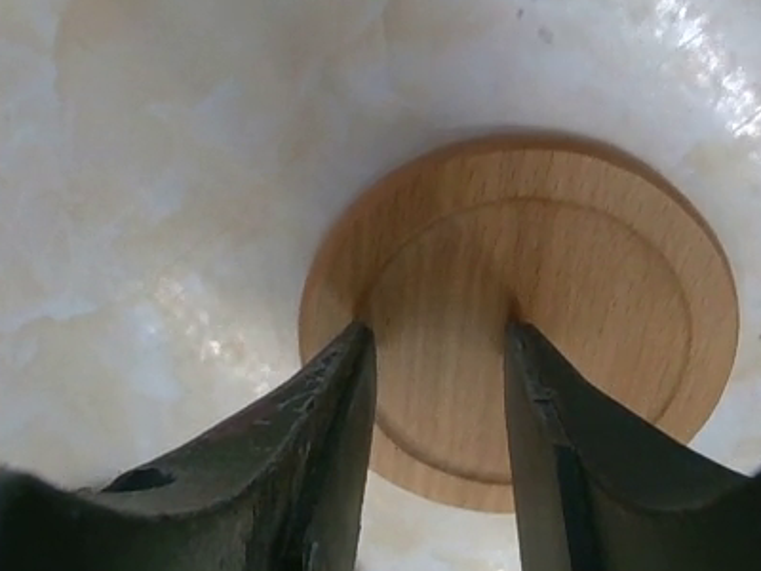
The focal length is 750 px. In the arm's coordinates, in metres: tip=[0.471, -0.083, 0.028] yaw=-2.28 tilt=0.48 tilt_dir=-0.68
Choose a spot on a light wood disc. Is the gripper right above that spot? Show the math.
Light wood disc: pixel (611, 292)
Where the gripper would land: (440, 326)
Offset right in the image ≈ 0.035 m
Offset up in the image ≈ 0.009 m
Image right, in the arm's axes = (cos(yaw), sin(yaw)) = (cos(-2.28), sin(-2.28)) = (-0.651, -0.759)
Image up, in the arm's axes = (-sin(yaw), cos(yaw)) = (0.759, -0.651)
Move = offset right × image right + offset up × image up = 0.035 × (-0.651, -0.759) + 0.009 × (0.759, -0.651) = (-0.016, -0.032) m
New position = tip + move = (0.471, -0.083) + (-0.016, -0.032) = (0.455, -0.115) m
Length of the move = √((-0.016)² + (-0.032)²) = 0.036 m
Lined up (within 0.02 m)? 0.036 ≥ 0.02, so no
